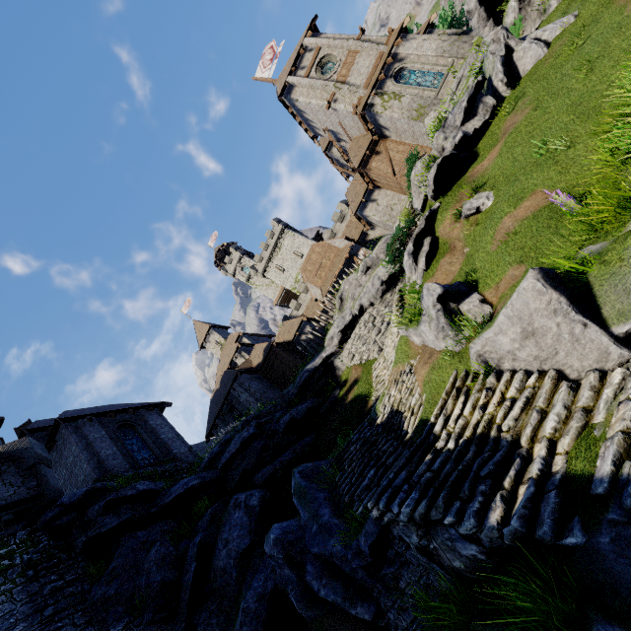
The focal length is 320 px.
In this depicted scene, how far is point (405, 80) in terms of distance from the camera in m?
23.3

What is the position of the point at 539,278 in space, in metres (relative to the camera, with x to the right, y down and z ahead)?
(3.87, -0.64, 5.44)

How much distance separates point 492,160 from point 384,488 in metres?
11.8

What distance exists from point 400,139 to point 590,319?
25660 millimetres

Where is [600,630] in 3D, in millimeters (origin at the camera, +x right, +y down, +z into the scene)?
(2809, 3101, 3105)

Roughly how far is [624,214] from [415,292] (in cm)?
503

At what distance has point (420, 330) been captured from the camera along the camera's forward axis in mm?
9930

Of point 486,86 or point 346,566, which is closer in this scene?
point 346,566

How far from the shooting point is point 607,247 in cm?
522

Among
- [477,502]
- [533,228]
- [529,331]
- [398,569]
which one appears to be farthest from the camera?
[533,228]

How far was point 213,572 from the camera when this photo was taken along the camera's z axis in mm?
12727

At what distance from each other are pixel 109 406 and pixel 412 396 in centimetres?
2242

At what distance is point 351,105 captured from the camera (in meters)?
25.4

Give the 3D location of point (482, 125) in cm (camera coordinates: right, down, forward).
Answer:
(694, -788, 1309)

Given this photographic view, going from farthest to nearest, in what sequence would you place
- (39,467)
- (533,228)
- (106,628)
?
(39,467) → (106,628) → (533,228)

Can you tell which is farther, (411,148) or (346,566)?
(411,148)

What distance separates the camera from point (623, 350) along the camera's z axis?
4.74 m

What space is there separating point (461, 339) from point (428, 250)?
550 cm

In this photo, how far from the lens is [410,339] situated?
11570 mm

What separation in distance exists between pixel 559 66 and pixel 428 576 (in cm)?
1521

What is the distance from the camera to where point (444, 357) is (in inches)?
337

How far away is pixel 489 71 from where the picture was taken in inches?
516

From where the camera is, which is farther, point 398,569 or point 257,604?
point 257,604
